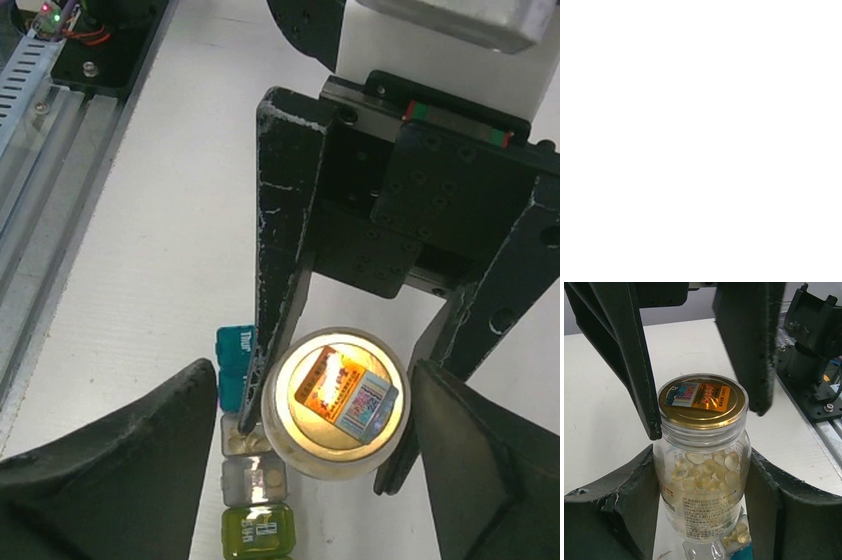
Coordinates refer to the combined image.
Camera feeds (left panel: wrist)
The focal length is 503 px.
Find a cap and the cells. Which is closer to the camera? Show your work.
Cap: pixel (337, 393), depth ≈ 13.9 cm
Cells: pixel (255, 483), depth ≈ 30.0 cm
Compare the depths: 13.9 < 30.0
Closer: cap
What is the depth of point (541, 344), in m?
0.379
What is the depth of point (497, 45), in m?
0.114
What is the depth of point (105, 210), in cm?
39.2
